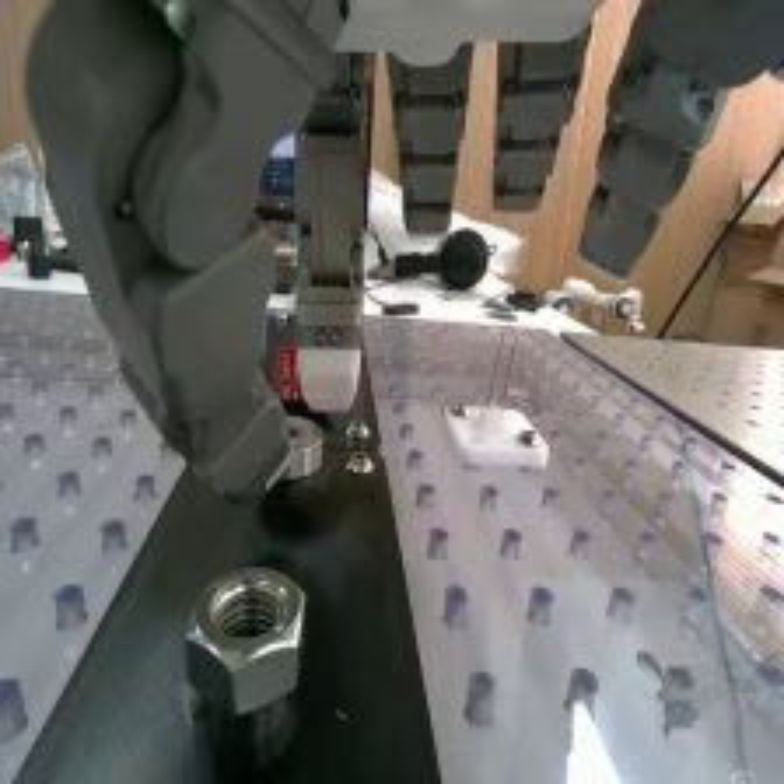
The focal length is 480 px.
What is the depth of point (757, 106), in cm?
261.8
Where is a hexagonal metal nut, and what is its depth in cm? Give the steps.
Pixel: (243, 642)
Endpoints: (186, 634), (298, 645)
Apparent span = sqrt((298 - 186)^2 + (645 - 634)^2) = 113 px
Physical span: about 1.8 cm
Distance = focal length * physical span / apparent span = 480 * 1.8 / 113 = 7.6 cm
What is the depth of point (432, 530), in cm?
15.3
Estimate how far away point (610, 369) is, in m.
0.353
